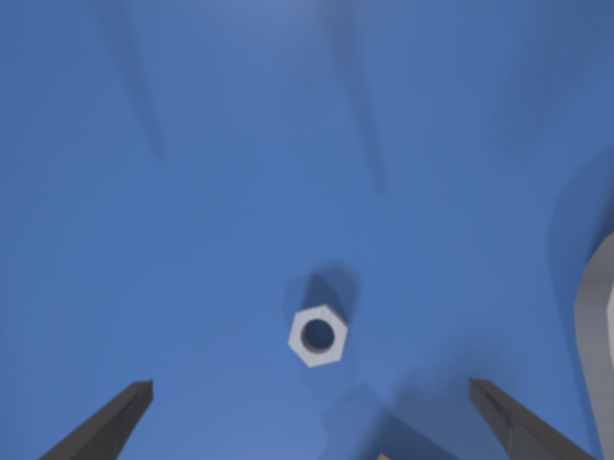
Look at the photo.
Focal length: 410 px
Q1. Is the separation between the nut at (x=306, y=347) and the camera under 10 cm?
Options: No | Yes
A1. No

Q2. How far away does the surface at (x=119, y=347) sit from the point where this was shot?
Options: 11.6 cm | 22.4 cm
A2. 22.4 cm

Q3. Say the depth of the surface at (x=499, y=339).
Options: 19.6 cm | 4.4 cm | 2.1 cm | 9.2 cm
A3. 19.6 cm

Q4. Estimate the camera's range to the surface at (x=610, y=145).
Options: 30.1 cm | 19.7 cm
A4. 19.7 cm

Q5. Is it the surface at (x=605, y=288) or the surface at (x=280, y=18) that's farther from the camera?
Options: the surface at (x=605, y=288) | the surface at (x=280, y=18)
A5. the surface at (x=280, y=18)

